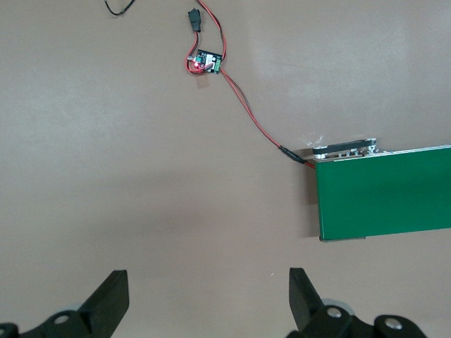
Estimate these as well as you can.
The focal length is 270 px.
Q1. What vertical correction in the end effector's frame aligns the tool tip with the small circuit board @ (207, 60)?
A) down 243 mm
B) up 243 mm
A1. B

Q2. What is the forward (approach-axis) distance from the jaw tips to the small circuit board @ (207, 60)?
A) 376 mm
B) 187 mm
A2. A

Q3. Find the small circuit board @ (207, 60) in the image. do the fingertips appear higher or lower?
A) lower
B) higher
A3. A

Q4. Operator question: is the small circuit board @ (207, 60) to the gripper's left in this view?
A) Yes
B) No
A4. A

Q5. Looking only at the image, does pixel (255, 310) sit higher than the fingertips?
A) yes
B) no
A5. B

